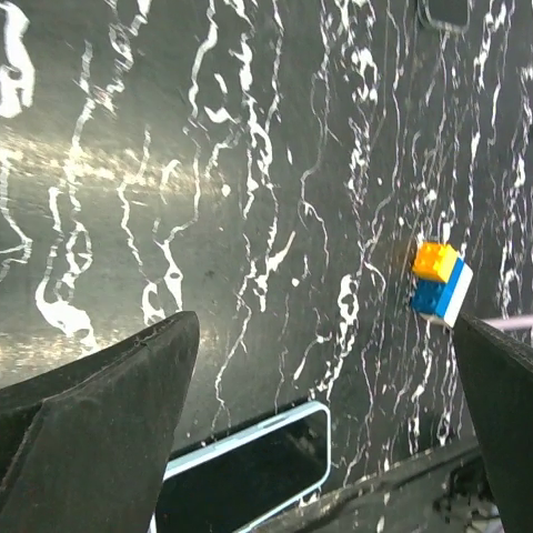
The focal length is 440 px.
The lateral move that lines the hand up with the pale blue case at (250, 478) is 5.7 cm to the left.
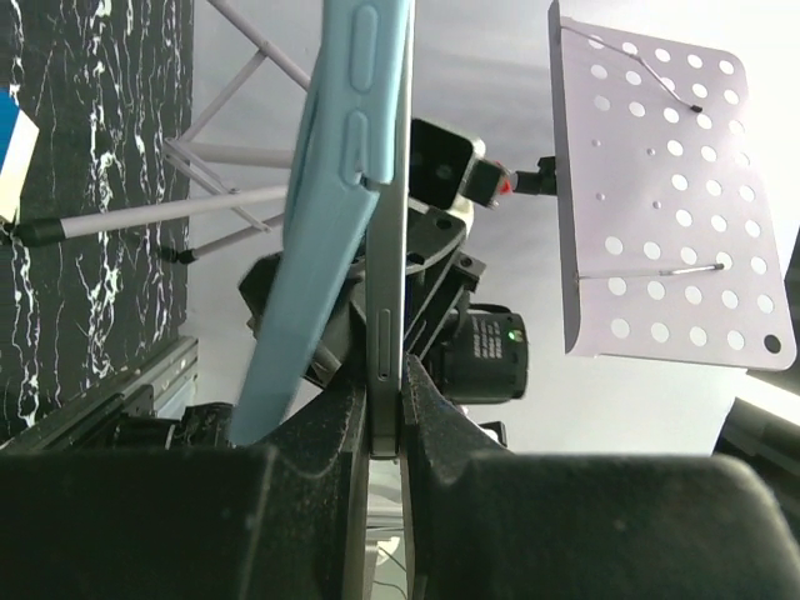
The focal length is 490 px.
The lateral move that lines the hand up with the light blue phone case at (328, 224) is 1.0 cm to the left.
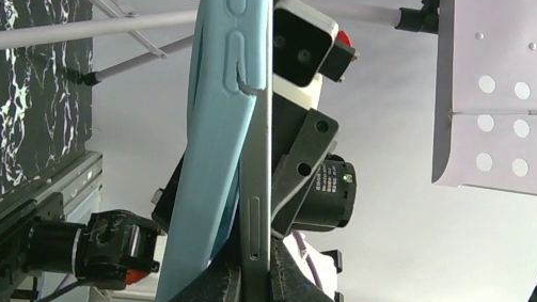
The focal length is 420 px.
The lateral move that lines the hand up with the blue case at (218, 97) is 0.8 cm to the left.
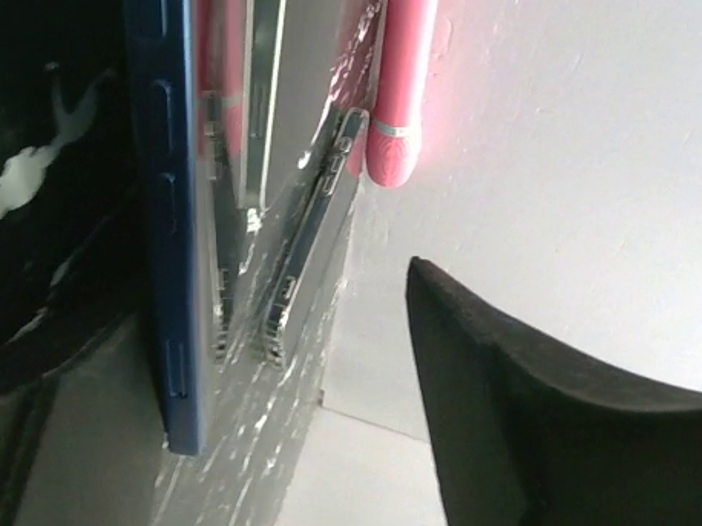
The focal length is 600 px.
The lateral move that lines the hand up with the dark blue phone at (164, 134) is 1.7 cm to the left.
